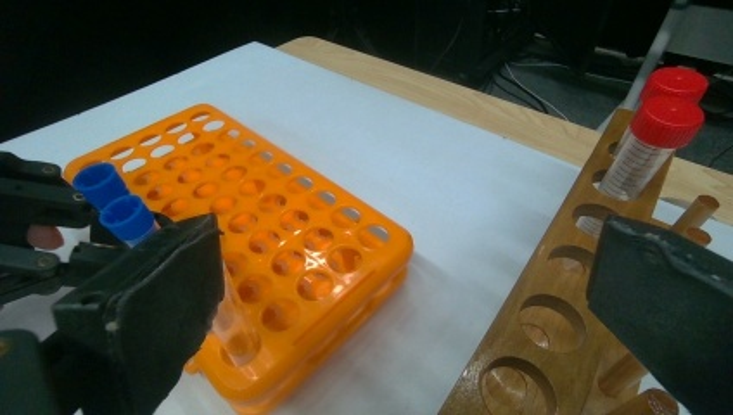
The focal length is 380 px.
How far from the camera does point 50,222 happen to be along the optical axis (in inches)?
7.50

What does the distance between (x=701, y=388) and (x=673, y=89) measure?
0.14m

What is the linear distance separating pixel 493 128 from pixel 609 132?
0.631 feet

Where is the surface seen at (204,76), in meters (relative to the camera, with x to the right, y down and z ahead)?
(-0.203, -0.166, 0.473)

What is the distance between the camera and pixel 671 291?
6.6 centimetres

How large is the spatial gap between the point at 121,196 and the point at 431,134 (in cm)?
27.4

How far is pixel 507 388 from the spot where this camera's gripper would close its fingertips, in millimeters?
63

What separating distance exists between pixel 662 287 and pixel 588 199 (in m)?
0.12

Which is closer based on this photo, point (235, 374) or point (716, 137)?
point (235, 374)

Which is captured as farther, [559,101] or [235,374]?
[559,101]

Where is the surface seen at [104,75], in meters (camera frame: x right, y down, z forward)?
(-0.606, -0.309, 0.865)

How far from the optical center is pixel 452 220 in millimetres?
283

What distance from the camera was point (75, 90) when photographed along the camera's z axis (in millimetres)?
823

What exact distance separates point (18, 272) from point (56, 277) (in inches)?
0.49

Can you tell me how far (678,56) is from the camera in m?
1.57

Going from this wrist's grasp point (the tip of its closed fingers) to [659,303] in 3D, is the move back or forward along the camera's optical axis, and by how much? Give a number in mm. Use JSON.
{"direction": "back", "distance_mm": 44}

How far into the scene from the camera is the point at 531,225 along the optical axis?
27.5cm

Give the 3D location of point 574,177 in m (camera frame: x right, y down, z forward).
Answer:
(0.174, -0.026, 0.310)

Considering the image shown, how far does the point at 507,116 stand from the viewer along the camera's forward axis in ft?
1.36

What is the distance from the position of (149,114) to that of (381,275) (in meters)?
0.36

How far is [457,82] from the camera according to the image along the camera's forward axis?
159.5cm

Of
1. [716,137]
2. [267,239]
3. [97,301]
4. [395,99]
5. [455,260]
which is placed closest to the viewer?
[97,301]

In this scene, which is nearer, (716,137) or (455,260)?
(455,260)

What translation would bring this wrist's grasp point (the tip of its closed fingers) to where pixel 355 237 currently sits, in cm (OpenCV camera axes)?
(-1.5, 0.9, 10.2)

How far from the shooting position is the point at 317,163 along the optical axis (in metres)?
0.34

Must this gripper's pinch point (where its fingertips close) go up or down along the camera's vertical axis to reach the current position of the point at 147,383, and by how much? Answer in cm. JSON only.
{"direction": "down", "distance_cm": 2.0}

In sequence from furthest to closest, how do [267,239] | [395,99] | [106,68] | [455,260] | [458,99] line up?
[106,68]
[458,99]
[395,99]
[455,260]
[267,239]
